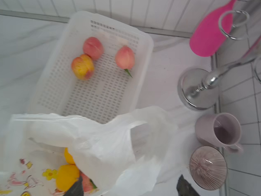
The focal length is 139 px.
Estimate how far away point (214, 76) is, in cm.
40.7
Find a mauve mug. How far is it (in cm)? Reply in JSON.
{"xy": [220, 131], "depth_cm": 43.6}
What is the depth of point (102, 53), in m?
0.520
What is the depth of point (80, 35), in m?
0.461
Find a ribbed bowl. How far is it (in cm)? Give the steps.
Location: (208, 167)
Edges: (189, 168), (227, 168)
Size in the image = 227 - 189 = 38 px
True size: about 10.6 cm
Distance from the camera = focal length * true size / size in the image = 139 * 10.6 / 38 = 38.8 cm
